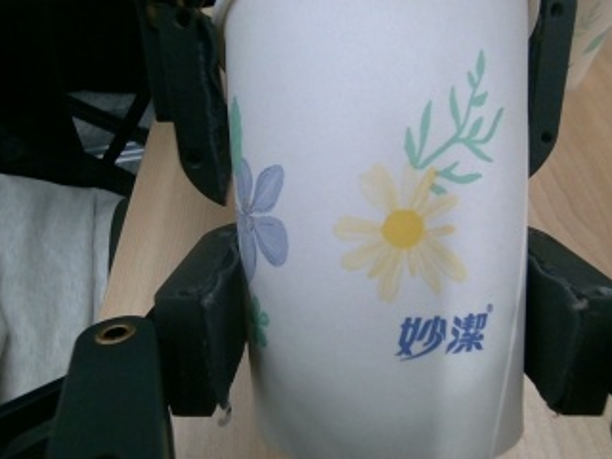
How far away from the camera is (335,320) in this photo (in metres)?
0.07

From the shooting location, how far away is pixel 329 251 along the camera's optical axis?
0.07 m

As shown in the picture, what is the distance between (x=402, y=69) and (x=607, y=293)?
0.156 feet

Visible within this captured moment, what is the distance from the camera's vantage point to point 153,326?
0.07 m

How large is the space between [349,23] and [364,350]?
0.05 metres

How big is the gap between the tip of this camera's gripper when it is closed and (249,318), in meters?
0.04

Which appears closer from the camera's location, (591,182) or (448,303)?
(448,303)

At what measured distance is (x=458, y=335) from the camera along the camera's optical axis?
0.218 ft

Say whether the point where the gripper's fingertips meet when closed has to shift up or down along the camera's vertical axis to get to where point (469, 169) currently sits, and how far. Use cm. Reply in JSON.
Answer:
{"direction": "up", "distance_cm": 1.8}

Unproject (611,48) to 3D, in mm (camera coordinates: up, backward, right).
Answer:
(130, -280, 219)

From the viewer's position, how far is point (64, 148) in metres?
0.33

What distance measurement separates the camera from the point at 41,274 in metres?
0.25

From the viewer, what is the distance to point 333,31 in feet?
0.20

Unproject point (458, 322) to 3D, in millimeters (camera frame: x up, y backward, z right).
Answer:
(-15, -66, 25)

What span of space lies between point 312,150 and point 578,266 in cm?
5.3

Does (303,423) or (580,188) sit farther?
(580,188)

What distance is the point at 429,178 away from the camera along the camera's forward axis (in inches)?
2.46

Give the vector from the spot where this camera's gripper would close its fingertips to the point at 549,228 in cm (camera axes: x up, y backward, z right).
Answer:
(0.9, -9.2, 10.8)

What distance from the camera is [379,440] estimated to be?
6.9 centimetres

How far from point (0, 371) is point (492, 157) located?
0.24m

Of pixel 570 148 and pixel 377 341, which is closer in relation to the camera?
pixel 377 341

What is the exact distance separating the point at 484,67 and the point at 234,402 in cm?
16.4

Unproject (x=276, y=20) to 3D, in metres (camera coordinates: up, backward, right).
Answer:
(0.032, -0.064, -0.004)

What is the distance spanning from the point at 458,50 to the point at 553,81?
4.0cm

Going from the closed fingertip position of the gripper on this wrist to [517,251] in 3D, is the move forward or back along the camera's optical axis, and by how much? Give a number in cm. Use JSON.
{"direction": "back", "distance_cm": 4.1}
